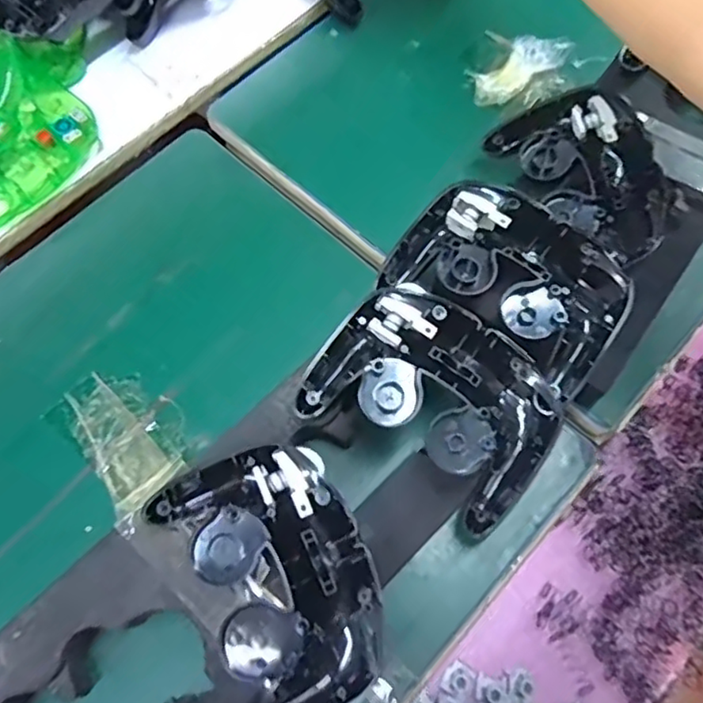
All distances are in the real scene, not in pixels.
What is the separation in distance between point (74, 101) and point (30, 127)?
0.039 m

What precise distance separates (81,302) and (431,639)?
33.2 centimetres

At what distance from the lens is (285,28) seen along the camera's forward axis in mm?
547

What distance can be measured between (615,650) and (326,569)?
23.4 cm

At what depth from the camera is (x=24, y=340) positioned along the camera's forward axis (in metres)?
0.444

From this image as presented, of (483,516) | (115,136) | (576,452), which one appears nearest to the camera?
(483,516)

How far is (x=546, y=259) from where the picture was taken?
400mm

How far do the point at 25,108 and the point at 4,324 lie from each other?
0.177 meters

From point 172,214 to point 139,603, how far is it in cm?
27.4

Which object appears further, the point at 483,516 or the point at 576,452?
the point at 576,452

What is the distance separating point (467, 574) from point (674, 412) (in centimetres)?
23.7

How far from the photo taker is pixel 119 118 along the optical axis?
498 millimetres

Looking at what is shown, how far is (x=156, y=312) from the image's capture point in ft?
1.434

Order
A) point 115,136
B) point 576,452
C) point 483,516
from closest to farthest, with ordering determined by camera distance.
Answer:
point 483,516 → point 576,452 → point 115,136

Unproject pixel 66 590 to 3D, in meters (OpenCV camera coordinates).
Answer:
(-0.153, 0.129, 0.335)

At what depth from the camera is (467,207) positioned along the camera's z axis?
391 mm

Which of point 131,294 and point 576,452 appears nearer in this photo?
point 576,452

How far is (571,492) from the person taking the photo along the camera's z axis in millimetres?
385

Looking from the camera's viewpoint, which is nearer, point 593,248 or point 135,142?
point 593,248

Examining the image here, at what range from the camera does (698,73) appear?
1.105 ft

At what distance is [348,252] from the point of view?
1.527 ft

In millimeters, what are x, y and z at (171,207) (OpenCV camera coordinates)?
(-136, -109, 471)

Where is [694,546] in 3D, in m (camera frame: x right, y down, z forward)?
(0.246, 0.140, 0.448)
